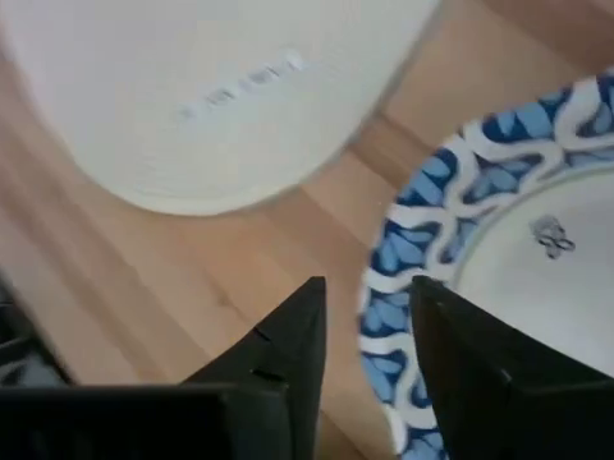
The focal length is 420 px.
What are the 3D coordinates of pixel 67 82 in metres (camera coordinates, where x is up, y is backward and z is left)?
(0.102, -0.301, 0.165)

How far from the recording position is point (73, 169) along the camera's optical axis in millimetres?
314

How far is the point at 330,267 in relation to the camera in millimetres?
211

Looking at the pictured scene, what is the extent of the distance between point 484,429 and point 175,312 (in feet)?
0.79

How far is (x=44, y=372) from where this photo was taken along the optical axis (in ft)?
1.23

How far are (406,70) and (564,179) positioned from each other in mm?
78

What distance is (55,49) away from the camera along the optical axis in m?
0.30

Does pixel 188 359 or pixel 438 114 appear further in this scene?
pixel 188 359

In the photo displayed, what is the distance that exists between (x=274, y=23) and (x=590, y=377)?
19.8cm

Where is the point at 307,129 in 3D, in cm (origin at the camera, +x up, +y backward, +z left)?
(4.9, -20.2, -0.1)

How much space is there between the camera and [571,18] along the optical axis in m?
0.14

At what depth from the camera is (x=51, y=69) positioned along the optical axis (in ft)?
1.01

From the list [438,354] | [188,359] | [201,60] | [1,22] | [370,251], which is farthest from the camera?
[1,22]

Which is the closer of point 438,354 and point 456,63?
point 438,354

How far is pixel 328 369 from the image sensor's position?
0.22m

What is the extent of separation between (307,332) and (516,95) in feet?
0.44

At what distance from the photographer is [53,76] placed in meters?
0.31
